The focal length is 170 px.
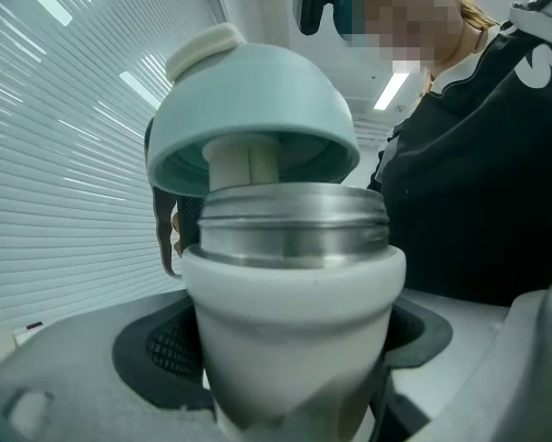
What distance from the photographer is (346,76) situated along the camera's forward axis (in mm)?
1911

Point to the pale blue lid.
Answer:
(252,128)

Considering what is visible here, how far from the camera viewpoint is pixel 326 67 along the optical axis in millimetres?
1821

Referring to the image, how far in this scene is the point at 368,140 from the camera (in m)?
2.726

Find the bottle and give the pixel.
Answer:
(290, 304)

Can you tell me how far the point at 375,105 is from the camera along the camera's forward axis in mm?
1854
